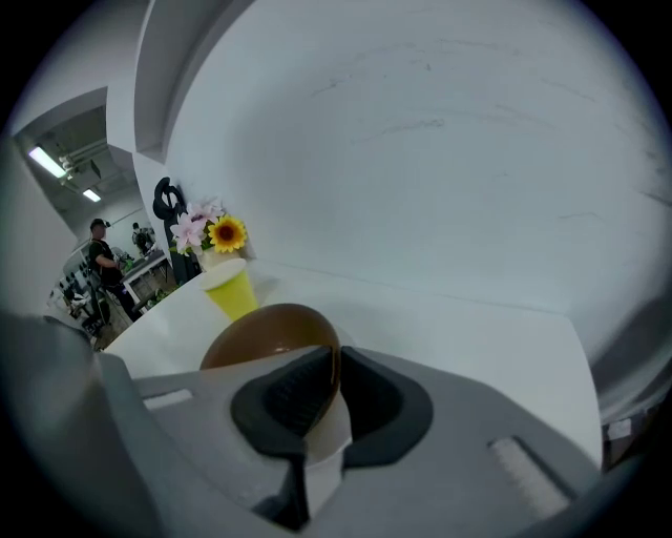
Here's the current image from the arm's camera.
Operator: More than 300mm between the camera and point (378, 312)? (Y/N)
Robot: N
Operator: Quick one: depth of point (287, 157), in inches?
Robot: about 7.8in
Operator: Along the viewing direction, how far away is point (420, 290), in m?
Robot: about 0.197m
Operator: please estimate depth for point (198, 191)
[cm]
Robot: about 41.7cm
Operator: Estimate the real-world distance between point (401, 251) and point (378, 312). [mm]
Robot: about 80mm
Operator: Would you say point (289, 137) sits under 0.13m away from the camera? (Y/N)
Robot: N
